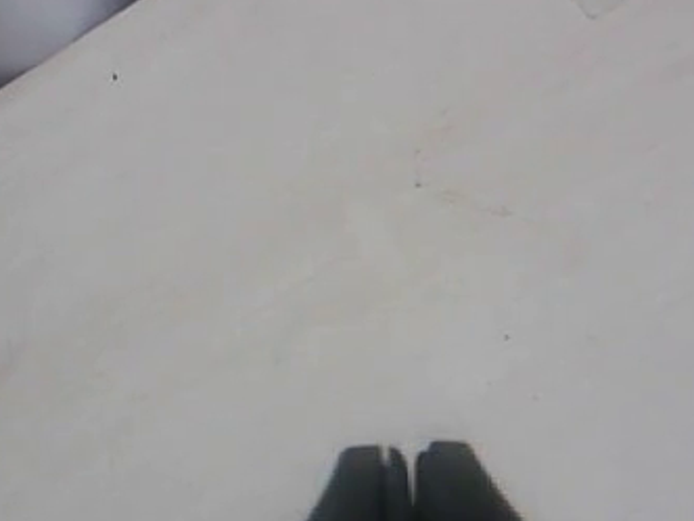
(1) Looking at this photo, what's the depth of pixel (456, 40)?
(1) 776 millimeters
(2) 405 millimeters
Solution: 2
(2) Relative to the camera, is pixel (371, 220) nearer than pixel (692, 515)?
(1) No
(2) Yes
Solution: 1
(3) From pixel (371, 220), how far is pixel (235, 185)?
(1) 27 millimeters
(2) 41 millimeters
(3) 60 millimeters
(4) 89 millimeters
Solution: 3
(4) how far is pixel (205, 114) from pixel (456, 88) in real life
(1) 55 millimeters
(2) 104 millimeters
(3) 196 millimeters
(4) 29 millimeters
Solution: 2
